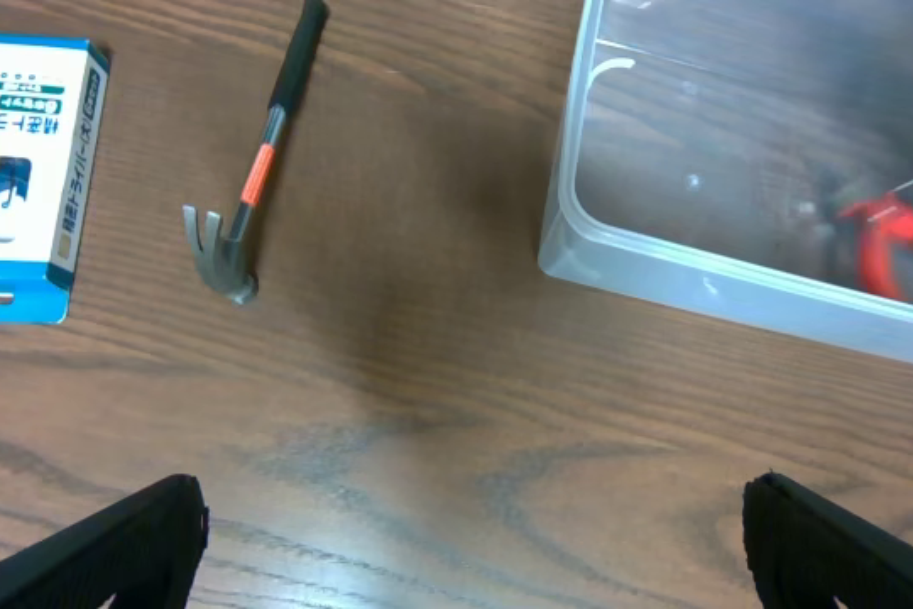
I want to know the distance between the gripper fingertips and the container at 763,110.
The container at 763,110 is 354 millimeters away.
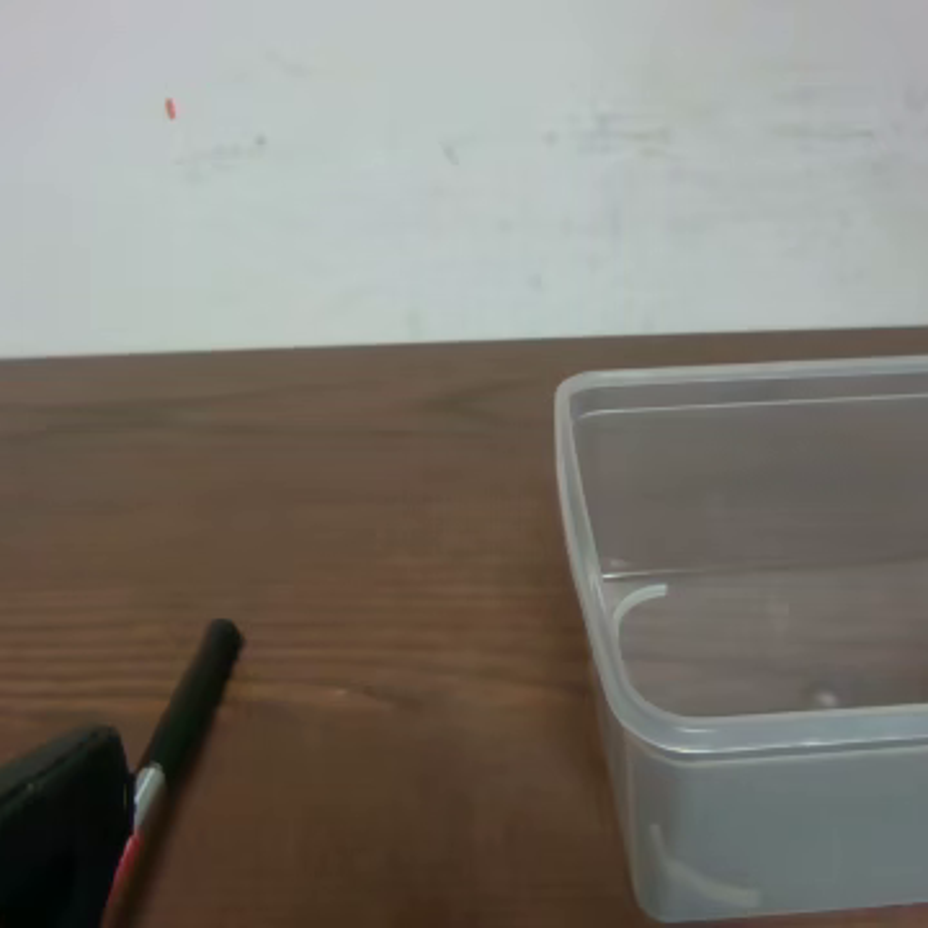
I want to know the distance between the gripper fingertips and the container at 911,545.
The container at 911,545 is 339 millimeters away.
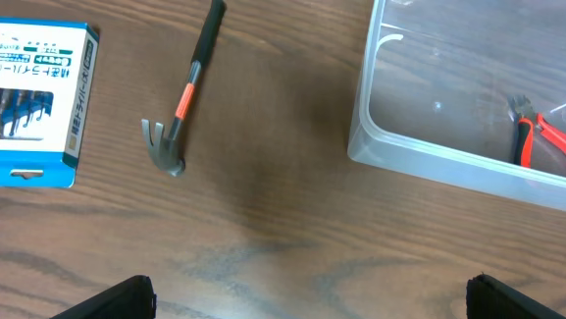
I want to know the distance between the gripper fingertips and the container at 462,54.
The container at 462,54 is 351 millimeters away.
